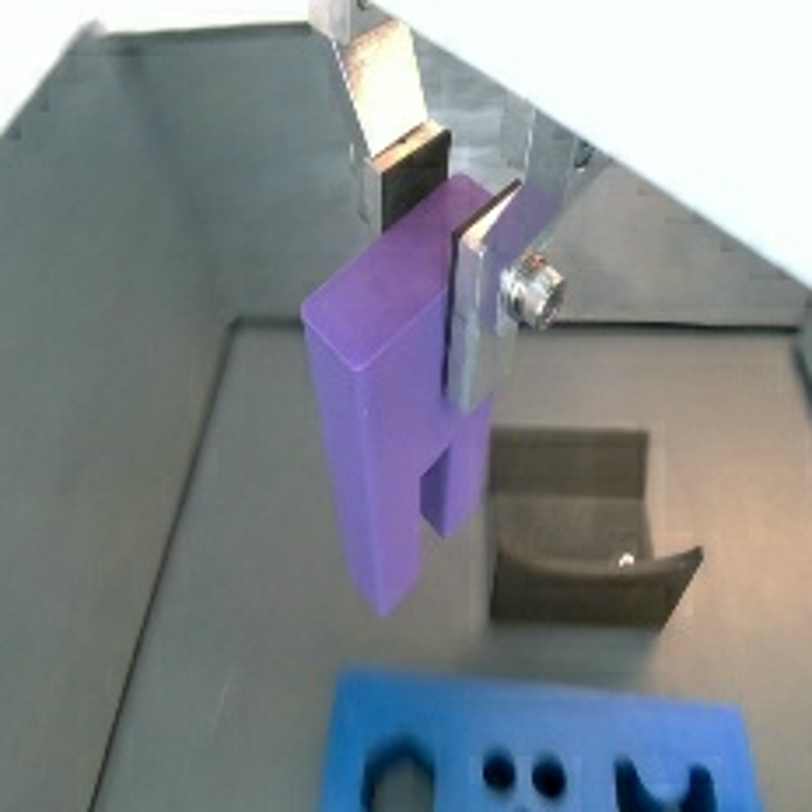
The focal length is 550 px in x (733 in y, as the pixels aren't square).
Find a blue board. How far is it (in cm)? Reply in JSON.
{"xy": [509, 789], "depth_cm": 30.4}
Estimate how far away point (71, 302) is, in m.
0.413
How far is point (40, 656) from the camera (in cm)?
33.9
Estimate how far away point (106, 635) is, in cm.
37.5
